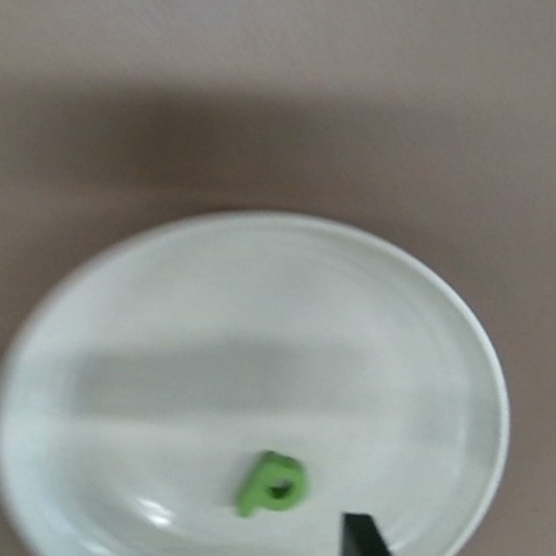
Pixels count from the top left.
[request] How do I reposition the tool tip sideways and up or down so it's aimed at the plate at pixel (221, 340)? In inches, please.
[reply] 0.6 inches to the right and 1.4 inches up
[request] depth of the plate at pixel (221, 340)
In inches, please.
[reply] 9.5 inches
